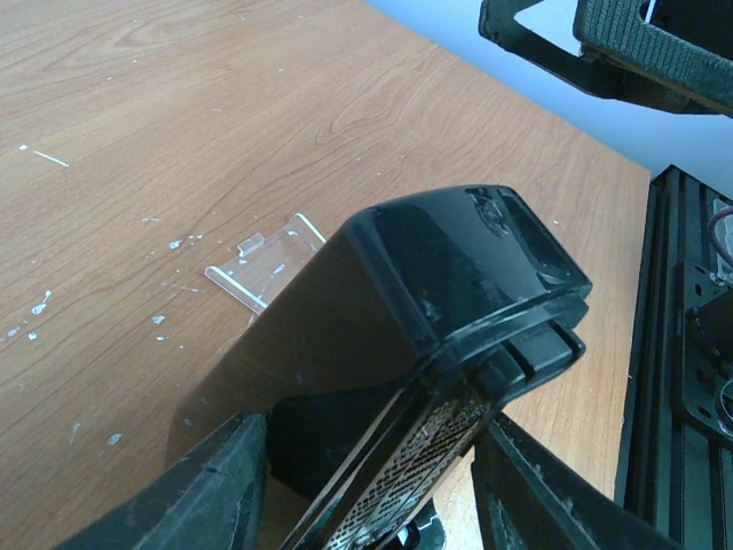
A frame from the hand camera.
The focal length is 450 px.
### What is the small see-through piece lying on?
On the wood-grain tabletop

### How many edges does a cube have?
A cube has 12 edges.

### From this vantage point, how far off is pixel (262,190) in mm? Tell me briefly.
Looks like 341mm.

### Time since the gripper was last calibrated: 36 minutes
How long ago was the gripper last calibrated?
The gripper was last calibrated 36 minutes ago.

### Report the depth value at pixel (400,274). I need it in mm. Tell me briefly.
About 61mm.

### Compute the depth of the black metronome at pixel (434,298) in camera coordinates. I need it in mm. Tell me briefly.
It's roughly 60mm from the lens.

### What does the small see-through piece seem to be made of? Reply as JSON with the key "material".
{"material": "clear plastic"}

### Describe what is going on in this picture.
A glossy black object with a patterned metallic-looking strip is tilted between two dark gripper fingers. Behind it is a brown wood-grain tabletop with a clear plastic piece and scattered pale flakes. Black equipment is visible along the right side.

